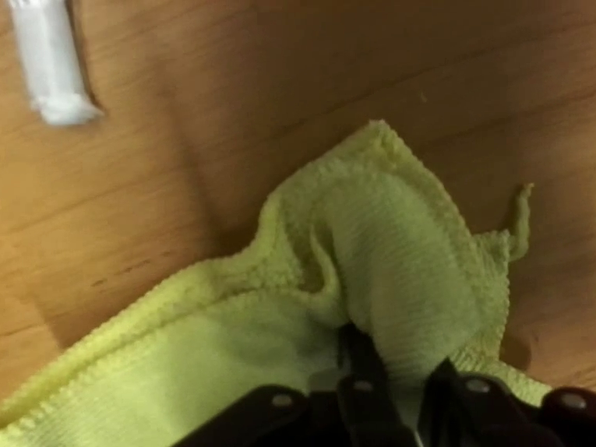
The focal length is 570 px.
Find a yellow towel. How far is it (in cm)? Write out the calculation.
Location: (363, 255)
Edges: (33, 377), (526, 242)
Apparent size = √((526 − 33)² + (377 − 242)²) = 511 px
Real size ≈ 15.4 cm
Depth = focal length × real size ÷ apparent size = 570 × 15.4 ÷ 511 = 17.2 cm
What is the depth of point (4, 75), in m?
0.15
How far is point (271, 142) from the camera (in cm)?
16.1
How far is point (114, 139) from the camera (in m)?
0.16
